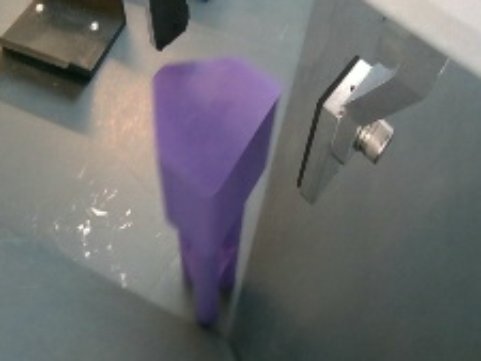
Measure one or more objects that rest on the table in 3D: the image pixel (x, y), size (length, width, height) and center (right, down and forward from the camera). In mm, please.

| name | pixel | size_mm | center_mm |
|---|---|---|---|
| purple plastic object | [214, 118] | [52, 51, 150] | [-14, 20, 196] |

